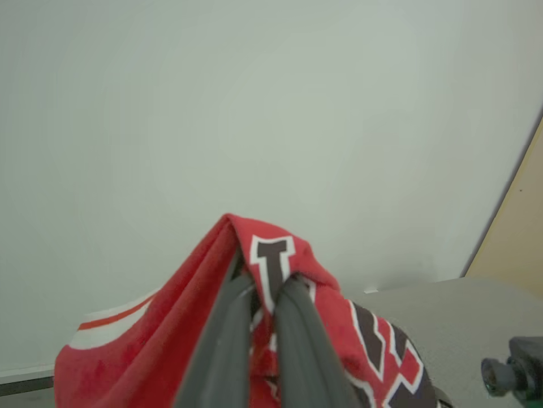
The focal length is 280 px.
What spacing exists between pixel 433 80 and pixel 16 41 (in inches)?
40.43

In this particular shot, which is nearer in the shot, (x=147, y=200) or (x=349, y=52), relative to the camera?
(x=147, y=200)

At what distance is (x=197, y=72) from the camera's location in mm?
541

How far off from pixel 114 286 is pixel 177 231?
186mm

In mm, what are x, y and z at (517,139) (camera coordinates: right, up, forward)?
(1066, 278, 1230)

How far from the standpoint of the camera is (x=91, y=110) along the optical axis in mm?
470

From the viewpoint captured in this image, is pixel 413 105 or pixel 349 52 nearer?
pixel 349 52

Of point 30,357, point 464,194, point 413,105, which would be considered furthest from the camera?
point 464,194

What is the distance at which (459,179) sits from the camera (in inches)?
45.25

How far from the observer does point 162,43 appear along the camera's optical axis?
0.494m

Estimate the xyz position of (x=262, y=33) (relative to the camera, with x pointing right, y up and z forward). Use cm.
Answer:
(-2.0, 35.2, 58.0)

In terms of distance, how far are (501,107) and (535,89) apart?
0.207 m

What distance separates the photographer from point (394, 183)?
0.962 metres

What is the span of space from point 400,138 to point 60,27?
2.912 feet

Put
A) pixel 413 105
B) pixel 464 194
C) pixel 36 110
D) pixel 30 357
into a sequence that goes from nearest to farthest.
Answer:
1. pixel 36 110
2. pixel 30 357
3. pixel 413 105
4. pixel 464 194

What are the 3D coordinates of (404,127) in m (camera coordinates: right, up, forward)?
(0.412, 0.238, 0.891)

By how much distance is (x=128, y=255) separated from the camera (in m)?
0.584

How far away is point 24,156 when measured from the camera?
43.7 cm

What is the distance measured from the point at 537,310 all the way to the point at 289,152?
2.908ft

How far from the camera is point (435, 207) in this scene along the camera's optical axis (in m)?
1.140

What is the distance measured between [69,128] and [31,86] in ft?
0.260

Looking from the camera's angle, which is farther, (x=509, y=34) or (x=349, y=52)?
(x=509, y=34)

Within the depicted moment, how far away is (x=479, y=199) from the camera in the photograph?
4.244 feet
